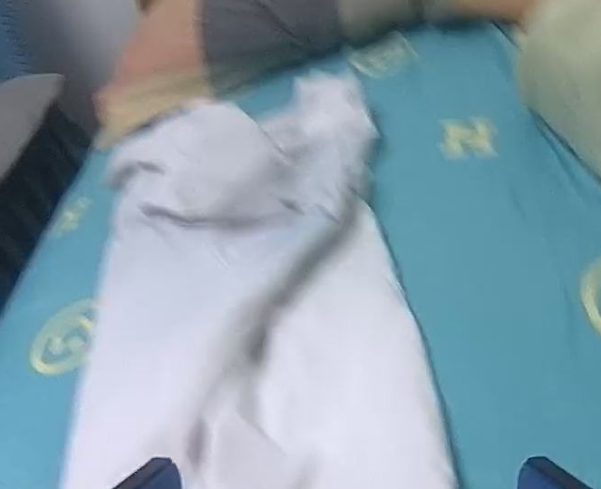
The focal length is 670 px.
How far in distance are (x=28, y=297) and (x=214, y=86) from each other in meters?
0.310

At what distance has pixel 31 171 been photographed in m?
1.039

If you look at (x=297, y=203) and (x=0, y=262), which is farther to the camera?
(x=0, y=262)

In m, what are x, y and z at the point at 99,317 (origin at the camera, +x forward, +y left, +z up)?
(0.455, 0.141, -0.049)

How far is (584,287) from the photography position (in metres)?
0.369

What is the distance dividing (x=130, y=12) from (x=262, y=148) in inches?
33.09

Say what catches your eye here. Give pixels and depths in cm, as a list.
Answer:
- garment [285,327]: 38.8 cm
- bedspread [557,291]: 37.2 cm

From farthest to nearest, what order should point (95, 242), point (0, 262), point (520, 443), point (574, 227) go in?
point (0, 262) → point (95, 242) → point (574, 227) → point (520, 443)

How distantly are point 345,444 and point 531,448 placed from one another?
3.55 inches

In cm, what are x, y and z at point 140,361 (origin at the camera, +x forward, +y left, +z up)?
(40.6, 10.0, -7.1)

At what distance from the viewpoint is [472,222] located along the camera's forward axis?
0.438 meters

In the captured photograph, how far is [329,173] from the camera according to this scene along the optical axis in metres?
0.488

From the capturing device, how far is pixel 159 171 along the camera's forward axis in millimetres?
505

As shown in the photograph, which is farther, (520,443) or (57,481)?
(57,481)

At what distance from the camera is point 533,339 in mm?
350

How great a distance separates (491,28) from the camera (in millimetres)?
660

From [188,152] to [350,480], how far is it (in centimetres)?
28.9

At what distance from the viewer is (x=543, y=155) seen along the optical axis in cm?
47.4
